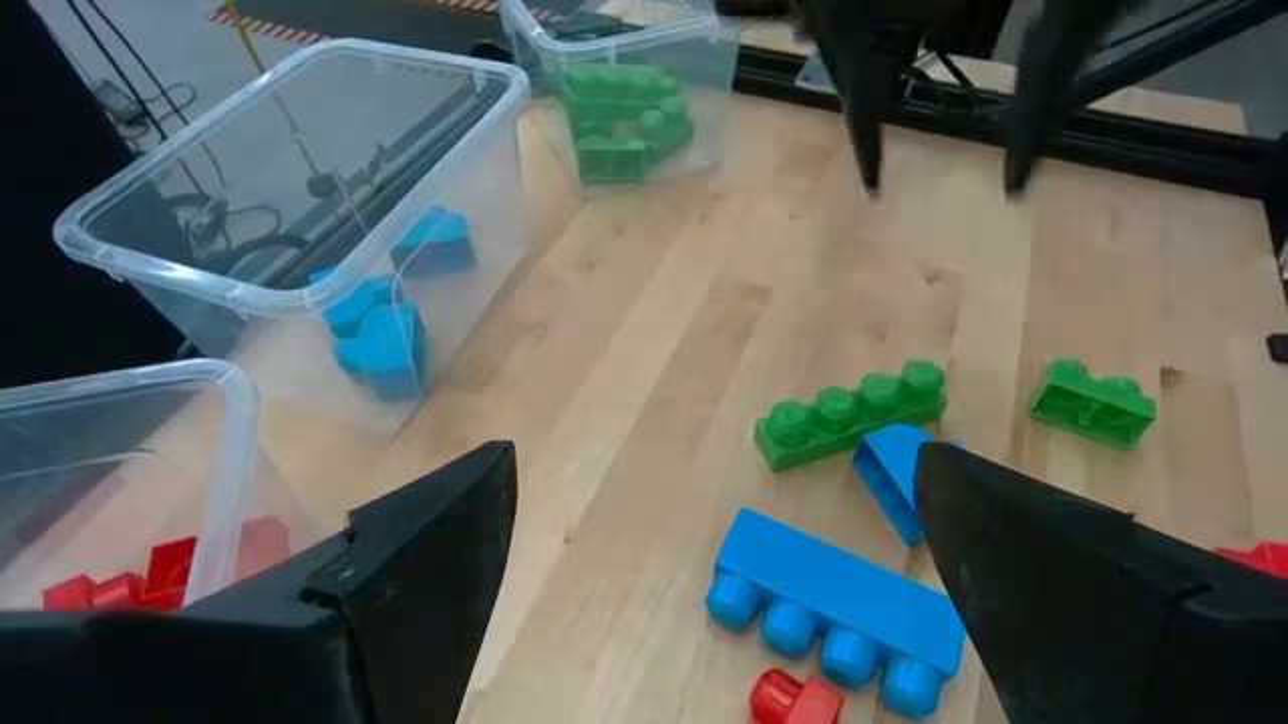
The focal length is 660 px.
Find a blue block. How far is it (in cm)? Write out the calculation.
Position in the image: (888, 624)
Edge pixels: (718, 553), (954, 671)
Apparent size = √((954 - 718)² + (671 - 553)²) = 264 px
Physical size ≈ 12.7 cm
Distance from the camera = focal length · physical size / apparent size = 660 · 12.7 / 264 = 31.8 cm
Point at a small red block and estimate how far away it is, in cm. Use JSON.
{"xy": [117, 594], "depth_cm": 34.2}
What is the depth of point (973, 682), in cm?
34.1
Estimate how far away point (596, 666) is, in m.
0.35
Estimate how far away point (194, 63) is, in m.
2.53
